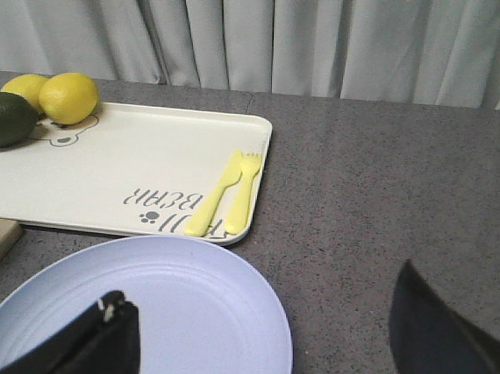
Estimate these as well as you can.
(1) Please find the distance between the tray at [129, 171] and the gripper's fingertips.
Solution: 0.435 m
(2) Straight-line distance, gripper fingertips to the plate at [217, 345]?
Solution: 0.237 m
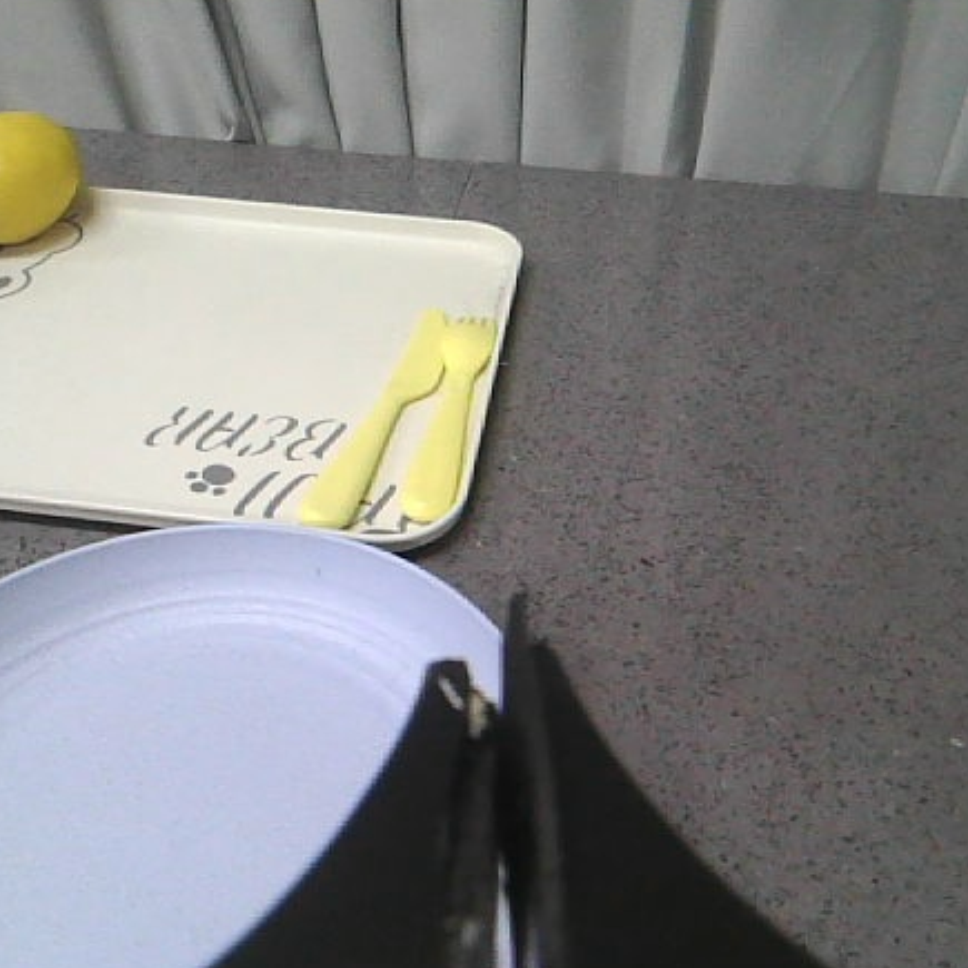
(3) Please find the distance between the plate at [87, 771] and the gripper's fingertips.
Solution: 0.271 m
(4) Straight-line distance, gripper fingertips to the tray at [161, 363]?
Solution: 0.435 m
